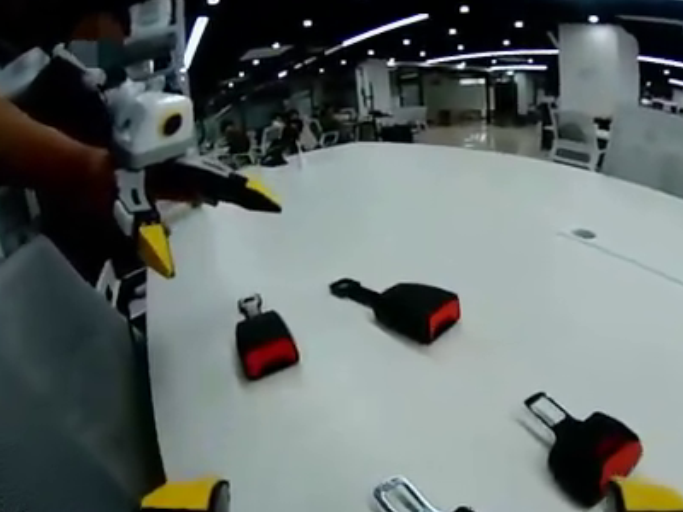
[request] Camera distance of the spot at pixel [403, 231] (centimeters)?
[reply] 55.5 cm
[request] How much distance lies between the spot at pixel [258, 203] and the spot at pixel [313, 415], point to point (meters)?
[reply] 0.205 m
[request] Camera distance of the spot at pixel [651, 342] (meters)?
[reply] 0.237 m
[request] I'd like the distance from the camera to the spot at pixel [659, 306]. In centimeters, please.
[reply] 28.1 cm
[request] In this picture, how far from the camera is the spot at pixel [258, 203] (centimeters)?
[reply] 34.7 cm
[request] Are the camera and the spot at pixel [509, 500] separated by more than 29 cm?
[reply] No
